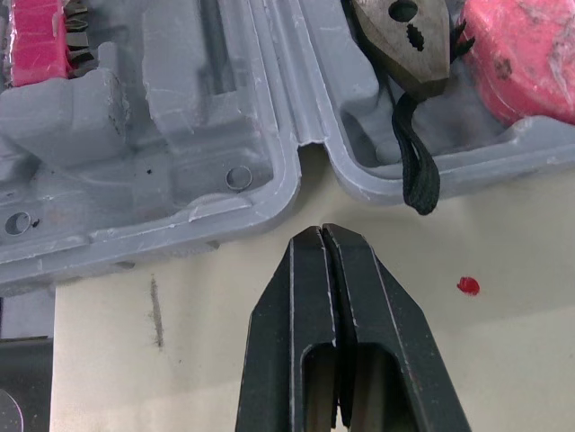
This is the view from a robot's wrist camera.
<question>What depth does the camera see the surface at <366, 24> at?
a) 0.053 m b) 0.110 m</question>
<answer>b</answer>
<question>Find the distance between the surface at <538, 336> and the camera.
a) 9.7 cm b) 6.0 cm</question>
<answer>a</answer>
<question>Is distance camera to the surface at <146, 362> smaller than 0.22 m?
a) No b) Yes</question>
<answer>b</answer>
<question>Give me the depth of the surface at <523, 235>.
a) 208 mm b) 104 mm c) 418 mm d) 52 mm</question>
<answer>b</answer>
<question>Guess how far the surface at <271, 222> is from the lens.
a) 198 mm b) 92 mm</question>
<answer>b</answer>
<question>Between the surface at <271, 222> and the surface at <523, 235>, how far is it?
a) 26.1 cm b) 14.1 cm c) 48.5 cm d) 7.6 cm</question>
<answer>d</answer>
